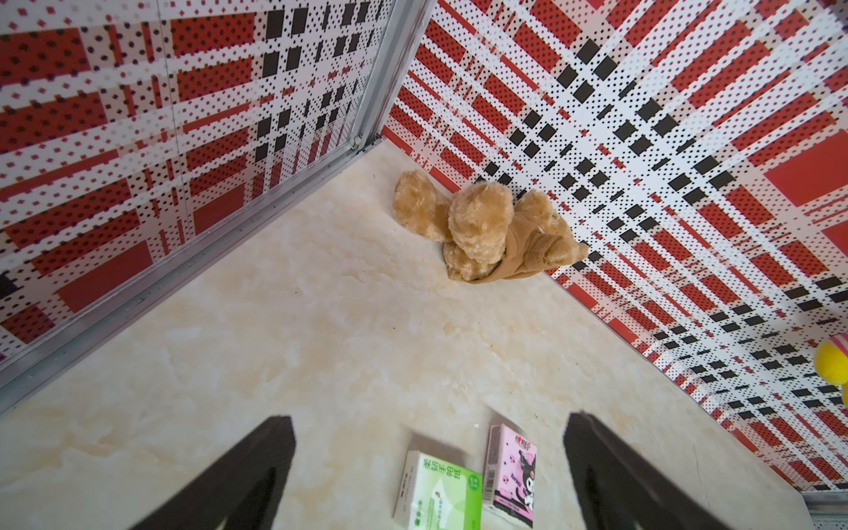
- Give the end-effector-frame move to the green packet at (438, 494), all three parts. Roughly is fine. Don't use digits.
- right: one centimetre, then down: twenty-one centimetres, then forward: nine centimetres
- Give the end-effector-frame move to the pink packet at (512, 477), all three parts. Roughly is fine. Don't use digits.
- right: nine centimetres, then down: twenty-four centimetres, then forward: twelve centimetres
